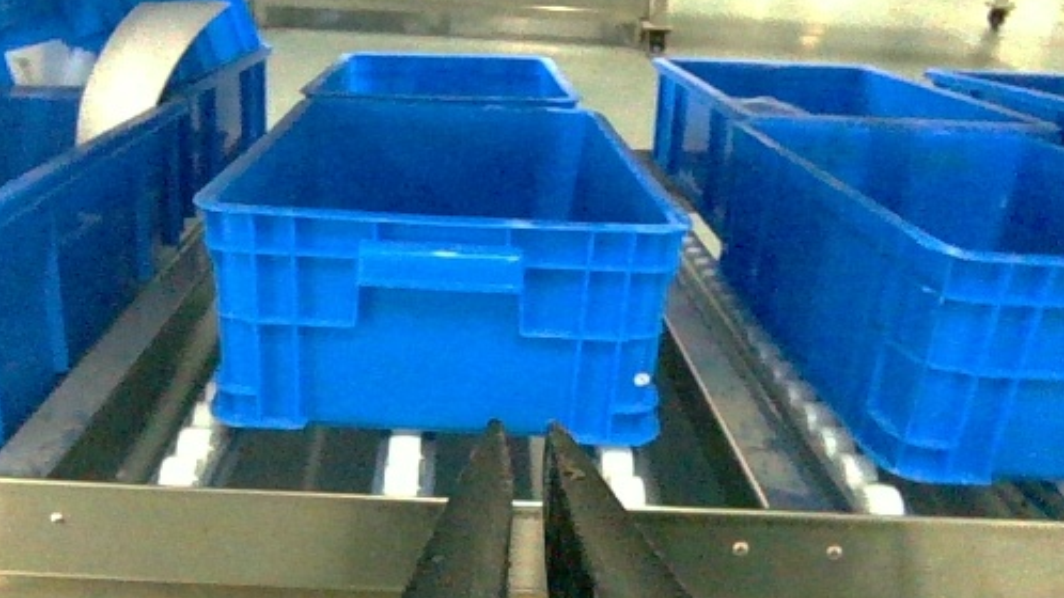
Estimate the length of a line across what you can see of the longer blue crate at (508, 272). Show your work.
Real size ≈ 29.6 cm
Endpoints: (214, 258), (670, 280)
Size in the image = √((670 − 214)² + (280 − 258)²) = 457 px
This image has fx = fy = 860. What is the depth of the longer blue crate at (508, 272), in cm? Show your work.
Depth = focal length × real size ÷ size in the image = 860 × 29.6 ÷ 457 = 55.7 cm
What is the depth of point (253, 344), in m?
0.58
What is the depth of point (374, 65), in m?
1.36
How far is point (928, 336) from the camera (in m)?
0.54
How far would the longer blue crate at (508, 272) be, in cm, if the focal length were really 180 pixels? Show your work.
Depth = focal length × real size ÷ size in the image = 180 × 29.6 ÷ 457 = 11.7 cm
